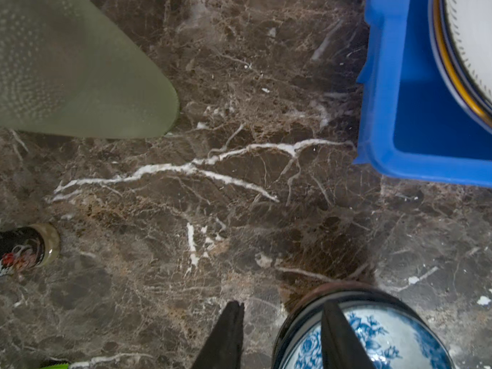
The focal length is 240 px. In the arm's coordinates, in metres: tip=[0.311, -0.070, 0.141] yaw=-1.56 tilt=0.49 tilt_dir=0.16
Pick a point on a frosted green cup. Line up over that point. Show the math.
Frosted green cup: pixel (52, 72)
Spot straight below the gripper: (289, 239)
Gap right in the image ≈ -0.111 m
Gap up in the image ≈ 0.101 m
Image right, in the arm's axes = (cos(yaw), sin(yaw)) = (cos(-1.56), sin(-1.56)) = (0.011, -1.000)
Image up, in the arm's axes = (-sin(yaw), cos(yaw)) = (1.000, 0.011)
Move = gap right * image right + gap up * image up = -0.111 * (0.011, -1.000) + 0.101 * (1.000, 0.011) = (0.100, 0.112) m
New position = tip + move = (0.311, -0.070) + (0.100, 0.112) = (0.411, 0.042) m
Distance to move = sqrt(0.100^2 + 0.112^2) = 0.150 m
Lined up already (within 0.02 m)? 0.150 >= 0.02, so no
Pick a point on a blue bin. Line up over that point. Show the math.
Blue bin: pixel (397, 76)
Spot straight below the gripper: (289, 239)
Gap right in the image ≈ 0.060 m
Gap up in the image ≈ 0.101 m
Image right, in the arm's axes = (cos(yaw), sin(yaw)) = (cos(-1.56), sin(-1.56)) = (0.011, -1.000)
Image up, in the arm's axes = (-sin(yaw), cos(yaw)) = (1.000, 0.011)
Move = gap right * image right + gap up * image up = 0.060 * (0.011, -1.000) + 0.101 * (1.000, 0.011) = (0.102, -0.059) m
New position = tip + move = (0.311, -0.070) + (0.102, -0.059) = (0.413, -0.129) m
Distance to move = sqrt(0.102^2 + (-0.059)^2) = 0.118 m
Lined up already (within 0.02 m)? 0.118 >= 0.02, so no
